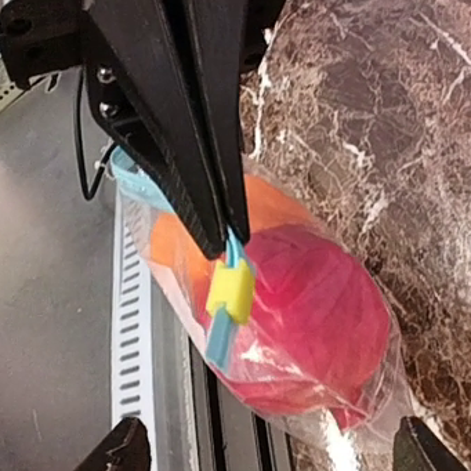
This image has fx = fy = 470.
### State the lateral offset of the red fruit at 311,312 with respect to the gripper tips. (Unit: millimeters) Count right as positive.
+12

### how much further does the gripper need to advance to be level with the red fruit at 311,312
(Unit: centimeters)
5.6

